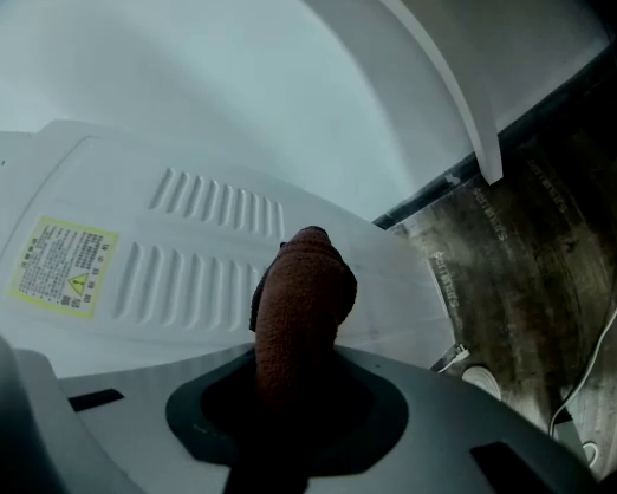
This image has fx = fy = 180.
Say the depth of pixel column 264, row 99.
approximately 25.7 centimeters

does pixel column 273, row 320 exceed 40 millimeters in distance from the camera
yes

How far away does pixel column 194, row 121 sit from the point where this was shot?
approximately 25.9 centimeters

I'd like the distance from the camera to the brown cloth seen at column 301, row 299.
approximately 7.7 centimeters

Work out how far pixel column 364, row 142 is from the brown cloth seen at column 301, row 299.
approximately 39.1 centimeters

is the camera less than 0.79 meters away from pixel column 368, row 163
yes

